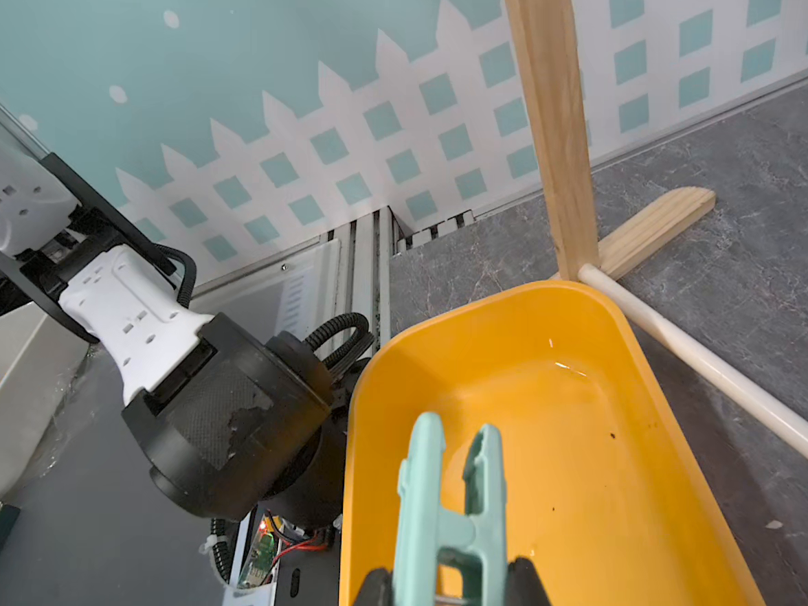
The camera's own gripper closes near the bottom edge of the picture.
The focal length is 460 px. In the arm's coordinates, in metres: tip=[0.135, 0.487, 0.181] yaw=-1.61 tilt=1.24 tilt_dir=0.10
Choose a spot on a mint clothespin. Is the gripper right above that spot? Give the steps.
Mint clothespin: at (418, 484)
Where the gripper would land: (442, 604)
Gap right in the image ≈ 0.001 m
Gap up in the image ≈ 0.015 m
Image right, in the arm's axes = (cos(yaw), sin(yaw)) = (cos(-1.61), sin(-1.61)) = (-0.039, -0.999)
Image up, in the arm's axes = (-sin(yaw), cos(yaw)) = (0.999, -0.039)
Move = gap right × image right + gap up × image up = 0.001 × (-0.039, -0.999) + 0.015 × (0.999, -0.039) = (0.015, -0.002) m
Goal = tip + move = (0.135, 0.487) + (0.015, -0.002) = (0.150, 0.485) m
Length of the move = √(0.015² + (-0.002)²) = 0.015 m
Lined up (within 0.02 m)? 0.015 < 0.02, so yes
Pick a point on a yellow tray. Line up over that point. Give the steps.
Yellow tray: at (611, 475)
Where the gripper would land: (442, 604)
Gap right in the image ≈ 0.041 m
Gap up in the image ≈ 0.099 m
Image right, in the arm's axes = (cos(yaw), sin(yaw)) = (cos(-1.61), sin(-1.61)) = (-0.039, -0.999)
Image up, in the arm's axes = (-sin(yaw), cos(yaw)) = (0.999, -0.039)
Move = gap right × image right + gap up × image up = 0.041 × (-0.039, -0.999) + 0.099 × (0.999, -0.039) = (0.097, -0.045) m
Goal = tip + move = (0.135, 0.487) + (0.097, -0.045) = (0.232, 0.442) m
Length of the move = √(0.097² + (-0.045)²) = 0.107 m
Lined up already (within 0.02 m)? 0.107 ≥ 0.02, so no
